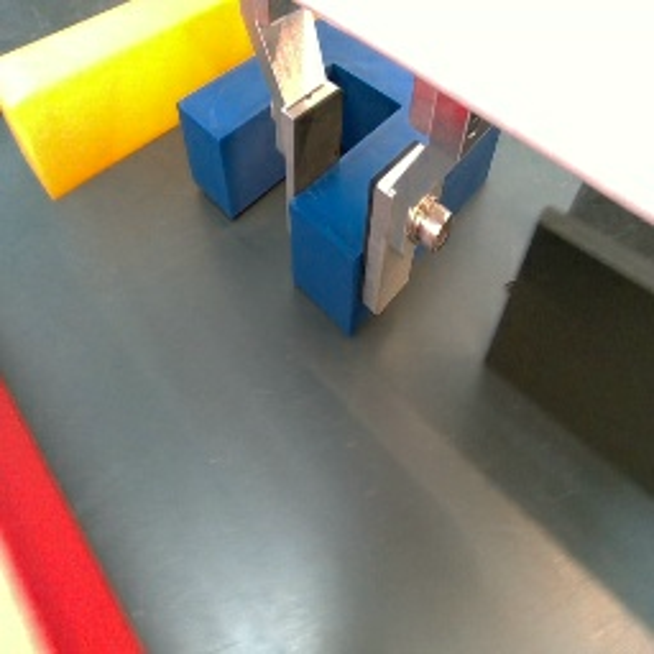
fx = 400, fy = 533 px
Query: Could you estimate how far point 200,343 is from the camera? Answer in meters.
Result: 0.148
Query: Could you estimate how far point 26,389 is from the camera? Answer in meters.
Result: 0.140
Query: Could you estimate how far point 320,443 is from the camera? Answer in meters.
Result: 0.128
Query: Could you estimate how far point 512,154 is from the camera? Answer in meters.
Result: 0.201
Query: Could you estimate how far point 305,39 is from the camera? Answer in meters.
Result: 0.135
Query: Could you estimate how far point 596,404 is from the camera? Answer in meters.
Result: 0.116
